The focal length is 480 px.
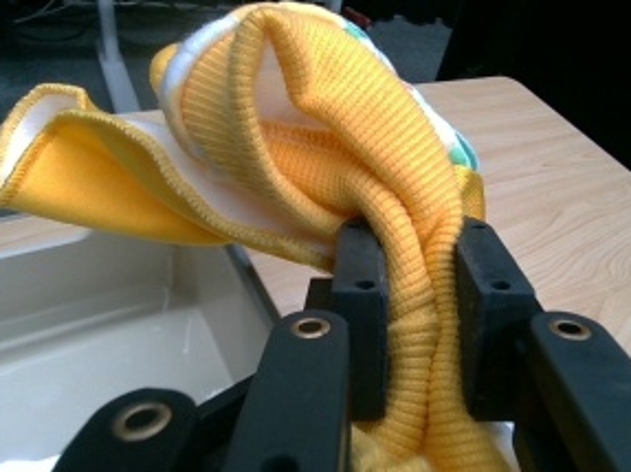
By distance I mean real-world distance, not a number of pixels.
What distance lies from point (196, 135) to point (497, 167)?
1.441 feet

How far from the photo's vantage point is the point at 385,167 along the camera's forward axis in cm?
9.3

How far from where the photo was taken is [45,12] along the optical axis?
5.469ft

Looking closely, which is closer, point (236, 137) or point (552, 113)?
point (236, 137)

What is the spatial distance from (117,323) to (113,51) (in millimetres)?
1440

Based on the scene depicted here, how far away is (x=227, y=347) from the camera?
0.272 m

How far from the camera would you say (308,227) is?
0.360ft

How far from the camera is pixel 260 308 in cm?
22.0

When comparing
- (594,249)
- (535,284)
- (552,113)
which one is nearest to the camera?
(535,284)

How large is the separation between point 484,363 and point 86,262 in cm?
25.0

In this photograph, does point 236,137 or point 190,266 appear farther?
point 190,266

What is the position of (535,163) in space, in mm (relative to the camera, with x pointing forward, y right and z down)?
(500, 242, -80)

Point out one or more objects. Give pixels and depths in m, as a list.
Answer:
- white tub [64, 347]: 0.274 m
- garment [339, 137]: 0.094 m

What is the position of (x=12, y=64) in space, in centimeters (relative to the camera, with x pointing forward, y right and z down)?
(150.8, -90.0, -51.4)

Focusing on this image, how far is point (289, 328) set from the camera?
0.072m

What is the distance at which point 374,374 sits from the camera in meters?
0.080

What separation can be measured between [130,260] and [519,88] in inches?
21.62

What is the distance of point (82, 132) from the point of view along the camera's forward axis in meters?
0.110
